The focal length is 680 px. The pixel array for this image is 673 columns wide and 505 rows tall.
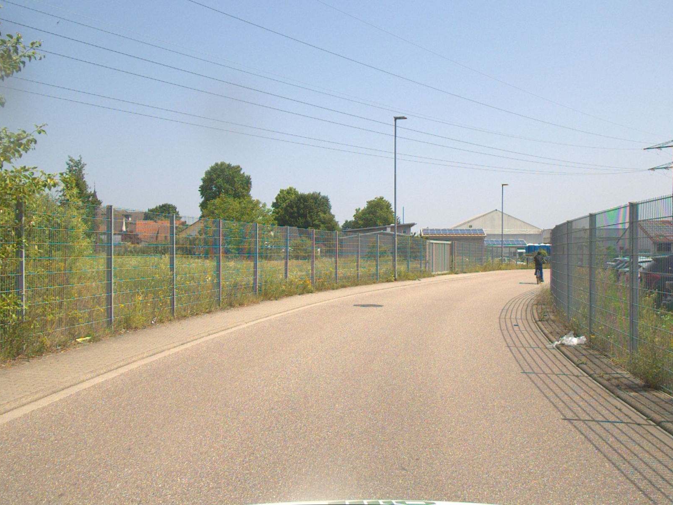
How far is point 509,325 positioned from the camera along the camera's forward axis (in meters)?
14.3

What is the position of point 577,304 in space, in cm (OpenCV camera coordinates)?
(459, 94, 1290)

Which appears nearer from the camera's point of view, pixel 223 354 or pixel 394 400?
pixel 394 400

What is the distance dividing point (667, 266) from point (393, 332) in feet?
19.2

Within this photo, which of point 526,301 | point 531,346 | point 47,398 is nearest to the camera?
point 47,398

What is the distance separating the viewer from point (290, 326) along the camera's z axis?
44.1 ft

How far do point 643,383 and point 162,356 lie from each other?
244 inches

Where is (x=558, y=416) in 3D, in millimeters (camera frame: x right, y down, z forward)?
(2096, 1472, 6391)

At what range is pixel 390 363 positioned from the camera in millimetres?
9146

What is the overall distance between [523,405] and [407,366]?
2384mm

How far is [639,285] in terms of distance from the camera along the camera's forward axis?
28.0ft

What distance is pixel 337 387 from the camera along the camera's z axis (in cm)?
751

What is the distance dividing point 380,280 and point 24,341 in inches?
903

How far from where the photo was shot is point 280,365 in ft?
29.3

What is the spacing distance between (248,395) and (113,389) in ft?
4.90

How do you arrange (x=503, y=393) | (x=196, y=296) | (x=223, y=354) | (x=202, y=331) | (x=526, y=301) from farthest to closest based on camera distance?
(x=526, y=301) → (x=196, y=296) → (x=202, y=331) → (x=223, y=354) → (x=503, y=393)

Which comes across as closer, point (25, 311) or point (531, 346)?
point (25, 311)

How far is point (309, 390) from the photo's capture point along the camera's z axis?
24.0ft

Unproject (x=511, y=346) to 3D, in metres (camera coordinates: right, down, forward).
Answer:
(2.89, 1.47, 11.20)

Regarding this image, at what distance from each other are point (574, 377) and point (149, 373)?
5210 millimetres

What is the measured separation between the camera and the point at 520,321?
15078 millimetres

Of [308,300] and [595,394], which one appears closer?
[595,394]

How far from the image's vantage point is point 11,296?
27.9 ft
